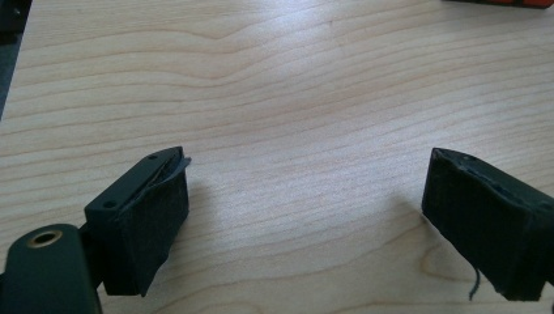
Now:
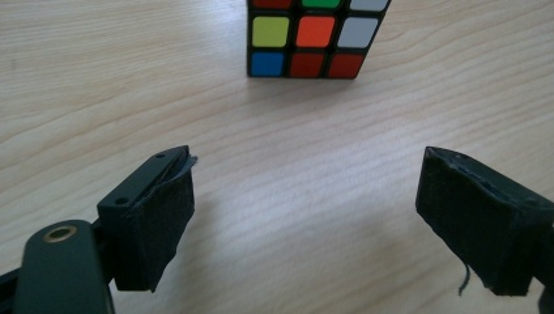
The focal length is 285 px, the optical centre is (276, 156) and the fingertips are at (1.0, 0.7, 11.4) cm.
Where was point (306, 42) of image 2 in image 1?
out of view
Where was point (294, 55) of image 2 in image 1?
out of view
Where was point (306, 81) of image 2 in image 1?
[497, 7]
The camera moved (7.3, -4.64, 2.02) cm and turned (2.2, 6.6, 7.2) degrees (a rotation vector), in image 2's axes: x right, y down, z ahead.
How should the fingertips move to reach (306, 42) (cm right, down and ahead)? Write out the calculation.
In image 1: out of view, so can't triangulate
Depth by eye ≈ 12.7 cm
Right of the camera = (x - centre x) × depth / focal length = (306 - 276) × 12.7 / 285 = 1.3 cm
Down from the camera = (y - centre y) × depth / focal length = (42 - 156) × 12.7 / 285 = -5.1 cm
Offset = (right, down, depth) - fingertips = (1.3, -5.1, 12.7) - (1.0, 0.7, 11.4) = (0.3, -5.8, 1.3) cm
Would closing now pinch that exact spot? no
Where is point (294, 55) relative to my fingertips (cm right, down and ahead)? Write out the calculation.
In image 1: out of view, so can't triangulate
Depth by eye ≈ 13.3 cm
Right of the camera = (x - centre x) × depth / focal length = (294 - 276) × 13.3 / 285 = 0.8 cm
Down from the camera = (y - centre y) × depth / focal length = (55 - 156) × 13.3 / 285 = -4.7 cm
Offset = (right, down, depth) - fingertips = (0.8, -4.7, 13.3) - (1.0, 0.7, 11.4) = (-0.2, -5.4, 1.9) cm
Would closing now pinch that exact spot? no
